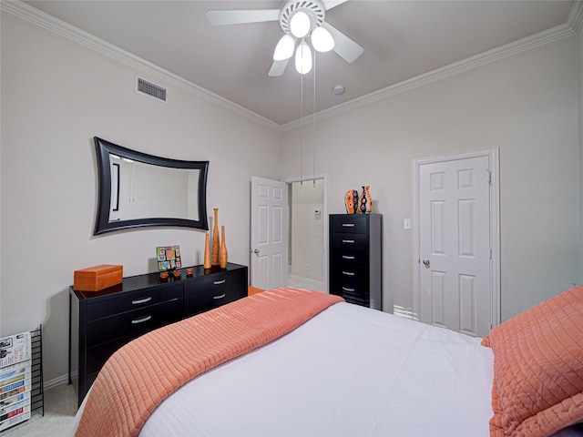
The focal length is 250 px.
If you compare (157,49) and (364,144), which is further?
(364,144)

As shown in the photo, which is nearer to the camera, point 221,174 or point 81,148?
point 81,148

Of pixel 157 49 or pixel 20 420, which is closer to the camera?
pixel 20 420

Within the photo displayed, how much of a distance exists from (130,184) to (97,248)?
0.66 m

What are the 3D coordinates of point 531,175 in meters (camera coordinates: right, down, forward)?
(2.13, -0.38, 2.21)

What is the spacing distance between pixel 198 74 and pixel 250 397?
3004 millimetres

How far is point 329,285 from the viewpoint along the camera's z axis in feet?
10.1

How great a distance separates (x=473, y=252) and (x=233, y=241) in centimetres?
274

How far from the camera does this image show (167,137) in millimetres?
2727

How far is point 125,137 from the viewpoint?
240 centimetres

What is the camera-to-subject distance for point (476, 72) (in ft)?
8.13

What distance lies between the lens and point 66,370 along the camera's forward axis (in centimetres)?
207

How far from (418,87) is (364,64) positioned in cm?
76

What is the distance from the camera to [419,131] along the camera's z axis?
2.82 m

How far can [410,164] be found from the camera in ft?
9.39

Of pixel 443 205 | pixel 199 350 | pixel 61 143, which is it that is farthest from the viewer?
pixel 443 205

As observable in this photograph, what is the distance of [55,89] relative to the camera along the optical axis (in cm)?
202

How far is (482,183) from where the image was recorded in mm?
2430

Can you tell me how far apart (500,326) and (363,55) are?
2.45 metres

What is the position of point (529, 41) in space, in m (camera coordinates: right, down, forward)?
(2.09, -1.56, 2.18)

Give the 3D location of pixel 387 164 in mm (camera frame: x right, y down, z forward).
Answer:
(1174, -662, 3037)

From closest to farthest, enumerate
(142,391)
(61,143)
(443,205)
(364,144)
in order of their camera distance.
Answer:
1. (142,391)
2. (61,143)
3. (443,205)
4. (364,144)

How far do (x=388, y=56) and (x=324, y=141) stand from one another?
1.36m
